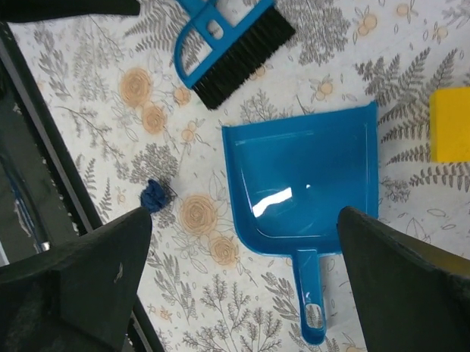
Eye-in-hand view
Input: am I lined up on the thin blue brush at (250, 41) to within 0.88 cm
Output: No
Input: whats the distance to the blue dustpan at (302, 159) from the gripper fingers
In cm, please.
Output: 14.1 cm
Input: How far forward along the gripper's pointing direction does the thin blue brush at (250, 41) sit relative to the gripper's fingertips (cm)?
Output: 19.2 cm
